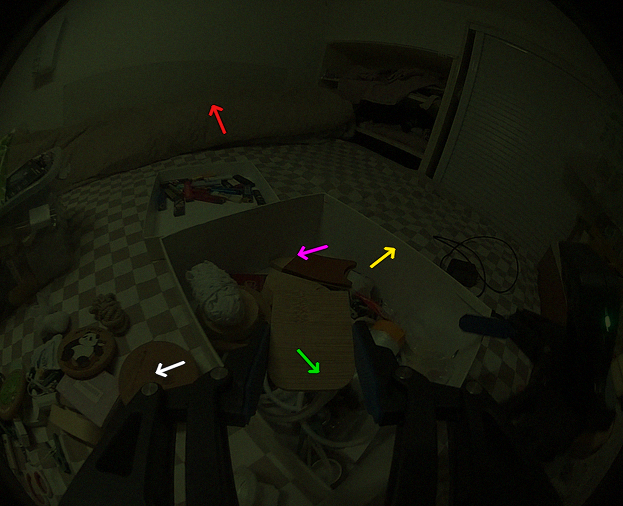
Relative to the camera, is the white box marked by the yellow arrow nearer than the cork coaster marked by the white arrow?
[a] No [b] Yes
a
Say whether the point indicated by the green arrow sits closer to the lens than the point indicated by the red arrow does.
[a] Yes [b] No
a
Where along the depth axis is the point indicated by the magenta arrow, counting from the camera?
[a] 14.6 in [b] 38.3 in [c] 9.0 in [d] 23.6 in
a
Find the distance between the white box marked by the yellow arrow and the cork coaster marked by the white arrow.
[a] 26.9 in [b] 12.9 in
b
